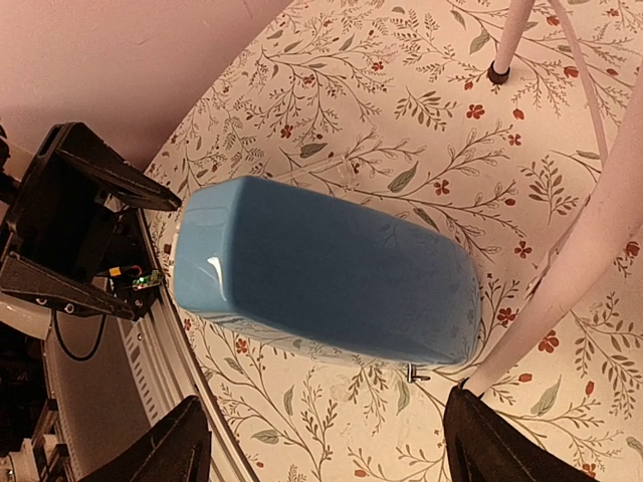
Across and up/down, how far is the tripod leg at (505, 55) from where the TCP is pointing?
0.135 m right, 0.123 m up.
What is the forward (approach-axis) distance from the jaw tips to the tripod leg at (505, 55)?
Approximately 0.180 m.
